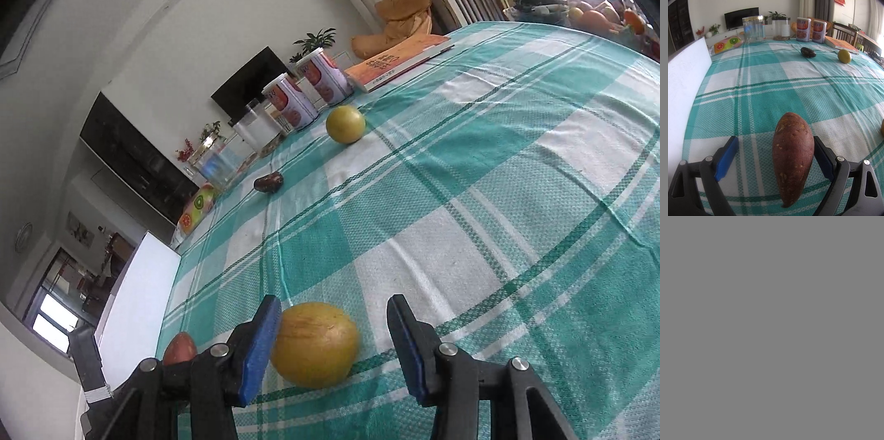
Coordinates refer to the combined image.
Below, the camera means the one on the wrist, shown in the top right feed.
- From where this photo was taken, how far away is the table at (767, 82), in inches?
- 7.2 in
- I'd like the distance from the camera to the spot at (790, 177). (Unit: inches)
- 2.6 in
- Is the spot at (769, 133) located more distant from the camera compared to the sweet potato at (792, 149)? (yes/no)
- yes
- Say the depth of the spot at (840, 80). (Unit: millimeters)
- 195 mm
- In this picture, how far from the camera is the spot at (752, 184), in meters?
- 0.083 m
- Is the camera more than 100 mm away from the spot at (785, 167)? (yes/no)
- no
